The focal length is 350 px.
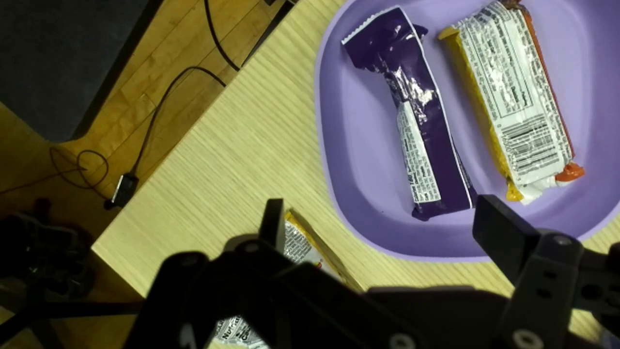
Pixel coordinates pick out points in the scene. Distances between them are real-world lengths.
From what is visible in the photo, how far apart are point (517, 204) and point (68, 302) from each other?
1.424 meters

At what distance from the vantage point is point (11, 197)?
4.108 ft

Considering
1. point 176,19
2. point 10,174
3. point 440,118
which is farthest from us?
point 10,174

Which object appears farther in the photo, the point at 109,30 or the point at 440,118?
the point at 109,30

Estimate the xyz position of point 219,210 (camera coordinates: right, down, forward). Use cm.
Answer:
(-7.7, 3.3, 29.1)

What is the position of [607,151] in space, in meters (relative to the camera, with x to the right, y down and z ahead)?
(0.180, -0.011, 0.217)

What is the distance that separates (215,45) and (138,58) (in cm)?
24.6

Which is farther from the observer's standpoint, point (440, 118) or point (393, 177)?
point (393, 177)

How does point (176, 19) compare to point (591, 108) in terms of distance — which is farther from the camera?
point (176, 19)

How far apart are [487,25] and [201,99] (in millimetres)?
940

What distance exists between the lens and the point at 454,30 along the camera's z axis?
20.9 centimetres

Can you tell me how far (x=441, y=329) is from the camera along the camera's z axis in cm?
8.0

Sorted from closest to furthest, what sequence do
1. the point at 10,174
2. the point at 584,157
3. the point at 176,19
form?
the point at 584,157 < the point at 176,19 < the point at 10,174

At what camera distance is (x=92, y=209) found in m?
1.200

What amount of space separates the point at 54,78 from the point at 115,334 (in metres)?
1.385

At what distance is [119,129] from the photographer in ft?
3.625

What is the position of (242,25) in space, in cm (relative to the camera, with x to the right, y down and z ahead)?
(-19.0, -39.0, 95.5)

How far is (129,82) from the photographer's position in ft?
3.478

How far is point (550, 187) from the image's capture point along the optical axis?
240 millimetres

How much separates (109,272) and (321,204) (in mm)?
1274

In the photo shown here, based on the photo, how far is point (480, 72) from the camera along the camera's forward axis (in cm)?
20.5

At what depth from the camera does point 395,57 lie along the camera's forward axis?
0.660 feet

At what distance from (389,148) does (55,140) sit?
0.257 m
